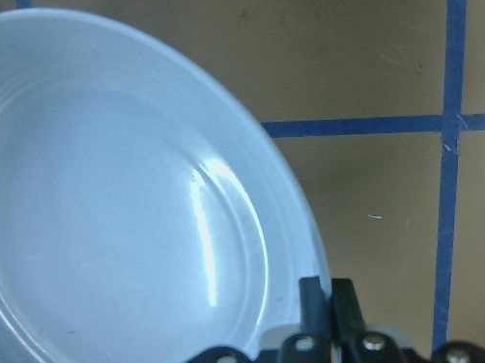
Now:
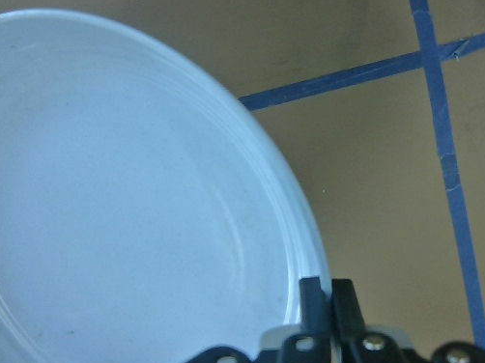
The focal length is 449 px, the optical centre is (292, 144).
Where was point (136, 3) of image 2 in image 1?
out of view
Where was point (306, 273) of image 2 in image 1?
moved
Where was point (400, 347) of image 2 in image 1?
on the gripper
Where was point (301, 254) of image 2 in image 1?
moved
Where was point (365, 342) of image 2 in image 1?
on the gripper
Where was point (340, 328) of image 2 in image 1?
on the gripper
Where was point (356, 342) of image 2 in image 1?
on the gripper
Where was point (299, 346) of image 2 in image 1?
on the gripper
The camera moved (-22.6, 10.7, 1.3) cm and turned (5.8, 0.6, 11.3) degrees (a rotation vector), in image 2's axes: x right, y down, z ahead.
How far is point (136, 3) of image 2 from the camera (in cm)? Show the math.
Same point in image 1: out of view, so can't triangulate
Estimated depth ≈ 25.7 cm
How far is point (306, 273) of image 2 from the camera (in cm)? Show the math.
Same point in image 1: it moved, so can't triangulate
Estimated depth ≈ 16.9 cm
